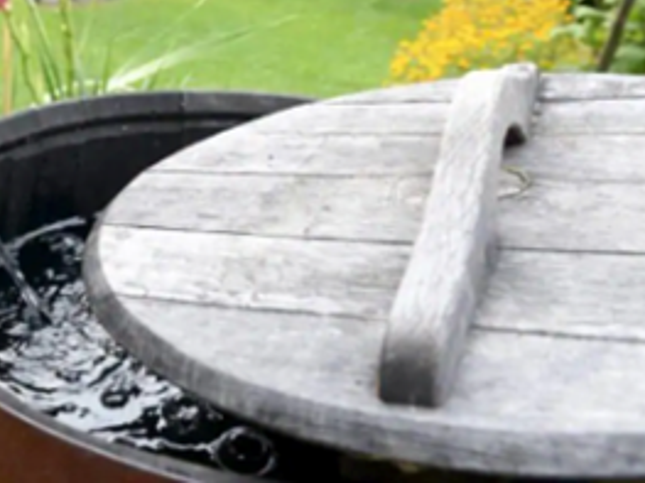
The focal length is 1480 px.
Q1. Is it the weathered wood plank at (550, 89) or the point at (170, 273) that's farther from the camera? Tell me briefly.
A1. I'd go with the weathered wood plank at (550, 89).

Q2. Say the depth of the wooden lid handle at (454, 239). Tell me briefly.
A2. That's 106.8 cm.

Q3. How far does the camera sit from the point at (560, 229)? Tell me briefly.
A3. Close to 112.5 cm.

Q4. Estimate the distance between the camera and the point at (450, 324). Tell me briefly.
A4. 100.9 cm, roughly.

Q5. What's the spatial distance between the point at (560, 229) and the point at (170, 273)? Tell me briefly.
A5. My estimate is 30.0 cm.

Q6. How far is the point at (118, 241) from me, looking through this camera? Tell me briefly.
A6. Maybe 120.4 cm.

